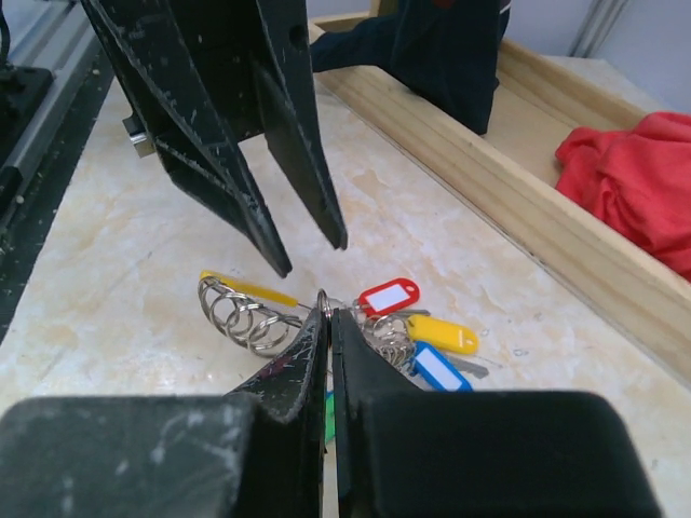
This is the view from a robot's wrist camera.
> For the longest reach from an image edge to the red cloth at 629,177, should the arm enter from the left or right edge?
left
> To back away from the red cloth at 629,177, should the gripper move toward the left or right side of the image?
left
